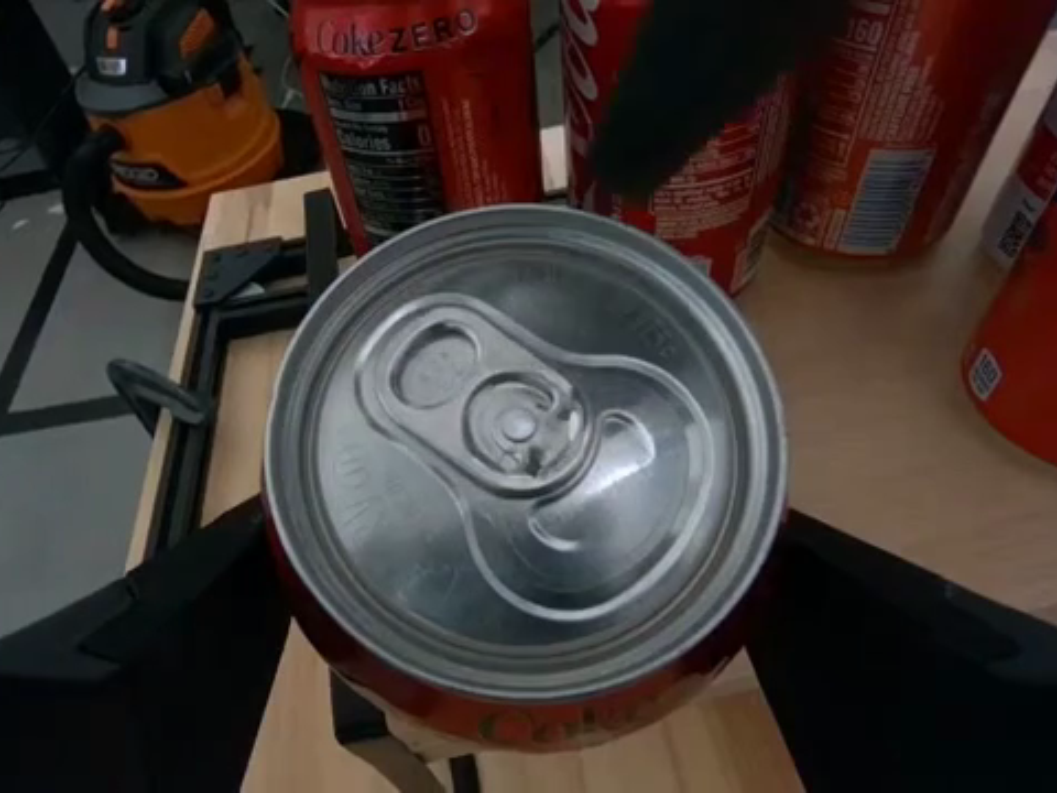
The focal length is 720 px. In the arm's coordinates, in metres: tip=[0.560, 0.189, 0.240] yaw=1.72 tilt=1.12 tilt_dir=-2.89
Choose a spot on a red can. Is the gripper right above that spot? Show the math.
Red can: at (525, 450)
Going straight down, the gripper lands at: (513, 527)
Gap right in the image ≈ 0.006 m
Gap up in the image ≈ -0.010 m, ignoring height (the point only appears above the landing spot because of the viewpoint)
Image right, in the arm's axes = (cos(yaw), sin(yaw)) = (cos(1.72), sin(1.72)) = (-0.149, 0.989)
Image up, in the arm's axes = (-sin(yaw), cos(yaw)) = (-0.989, -0.149)
Move = gap right × image right + gap up × image up = 0.006 × (-0.149, 0.989) + (-0.010) × (-0.989, -0.149) = (0.009, 0.007) m
Target = tip + move = (0.560, 0.189) + (0.009, 0.007) = (0.569, 0.196) m
Distance to move = √(0.009² + 0.007²) = 0.011 m
Lined up (within 0.02 m)? 0.011 < 0.02, so yes
